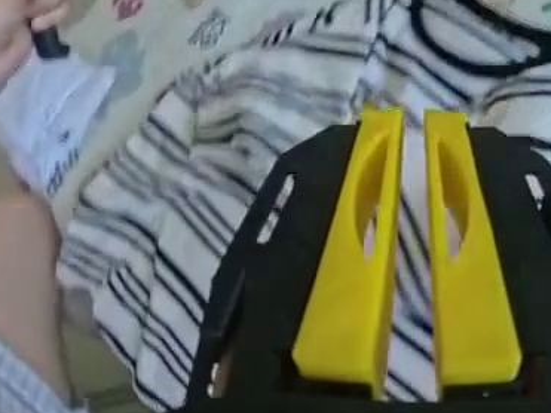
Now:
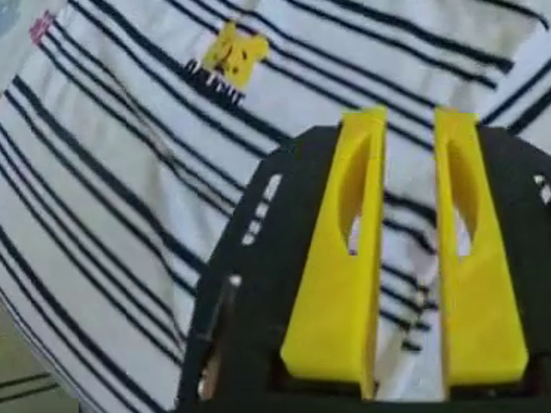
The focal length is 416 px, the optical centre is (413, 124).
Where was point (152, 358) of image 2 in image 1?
out of view
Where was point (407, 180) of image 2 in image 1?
hidden
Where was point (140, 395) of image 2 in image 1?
out of view
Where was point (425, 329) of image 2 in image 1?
out of view
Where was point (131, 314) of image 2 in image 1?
hidden
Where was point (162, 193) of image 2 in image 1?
hidden
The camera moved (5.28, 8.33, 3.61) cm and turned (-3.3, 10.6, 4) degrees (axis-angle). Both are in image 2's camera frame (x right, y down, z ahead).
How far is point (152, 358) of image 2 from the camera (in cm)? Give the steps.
In image 1: out of view, so can't triangulate
Depth ≈ 26.8 cm
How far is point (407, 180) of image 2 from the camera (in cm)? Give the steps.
In image 1: hidden, so can't triangulate
Depth ≈ 31.4 cm
